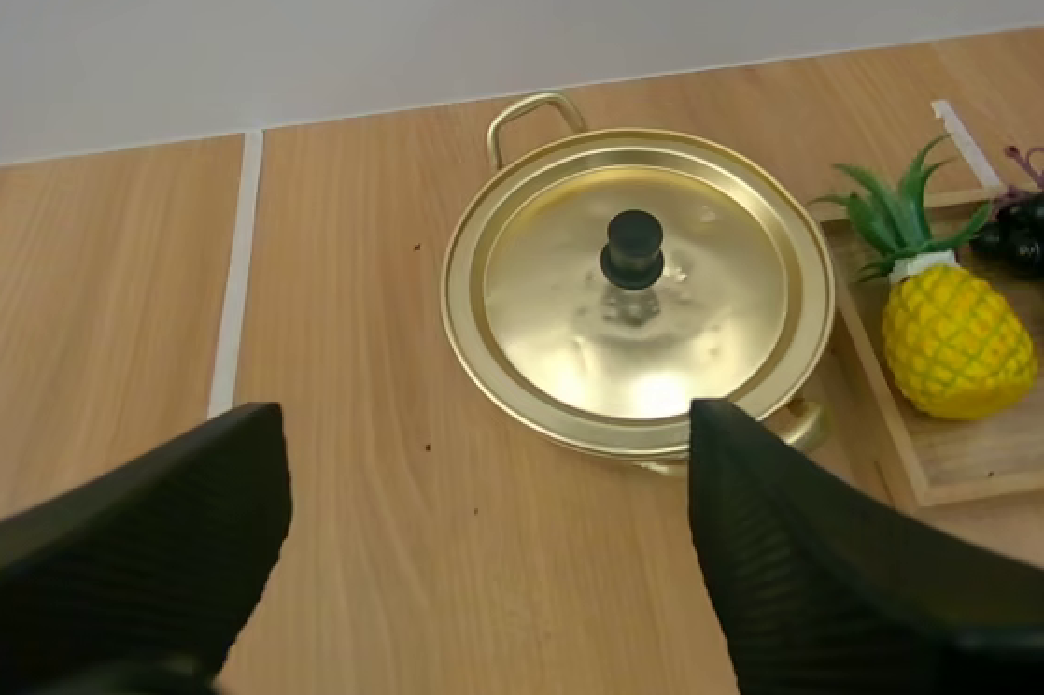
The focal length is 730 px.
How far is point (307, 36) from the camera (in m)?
0.432
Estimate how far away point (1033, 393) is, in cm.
34.5
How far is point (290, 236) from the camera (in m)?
0.432
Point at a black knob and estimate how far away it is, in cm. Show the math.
Pixel: (632, 256)
Opposite edges: (631, 210), (631, 288)
Span in pixels = 288 - 210 = 78 px
Actual span ≈ 3.4 cm
Distance = focal length * actual span / span in pixels = 730 * 3.4 / 78 = 31.8 cm
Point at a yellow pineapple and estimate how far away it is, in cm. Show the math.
Pixel: (959, 354)
Opposite edges: (899, 184), (988, 414)
Span in pixels = sqrt((988 - 899)^2 + (414 - 184)^2) = 247 px
Actual span ≈ 11.1 cm
Distance = focal length * actual span / span in pixels = 730 * 11.1 / 247 = 32.8 cm
